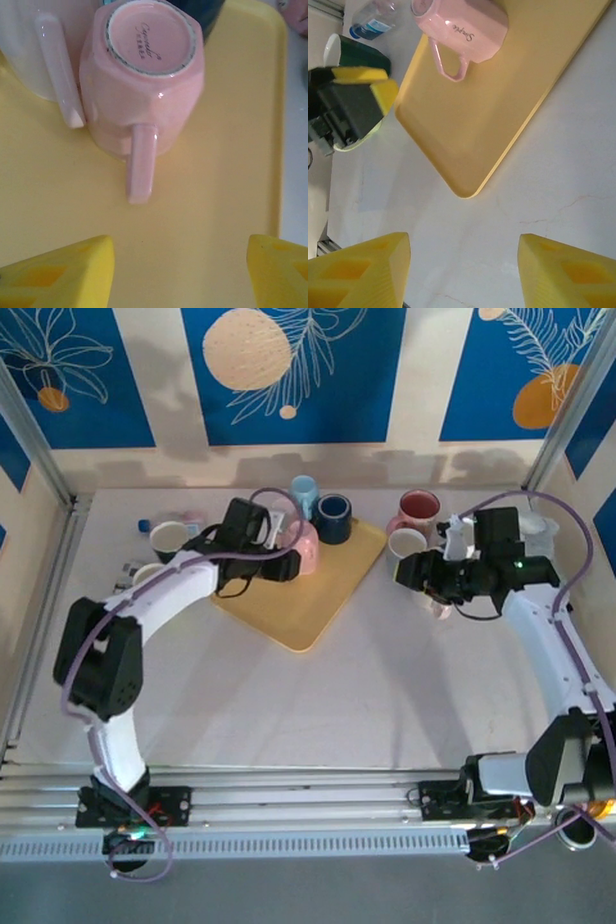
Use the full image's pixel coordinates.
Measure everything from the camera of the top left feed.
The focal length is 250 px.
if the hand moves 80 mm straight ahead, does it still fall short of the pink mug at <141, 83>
No.
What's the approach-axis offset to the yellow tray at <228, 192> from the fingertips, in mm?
About 128 mm.
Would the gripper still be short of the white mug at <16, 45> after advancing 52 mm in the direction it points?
Yes.
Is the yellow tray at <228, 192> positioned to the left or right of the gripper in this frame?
Right.
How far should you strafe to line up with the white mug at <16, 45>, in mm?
Left 103 mm.
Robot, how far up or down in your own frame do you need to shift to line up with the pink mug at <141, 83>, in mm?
Up 49 mm.
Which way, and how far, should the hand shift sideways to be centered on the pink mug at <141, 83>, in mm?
Left 19 mm.
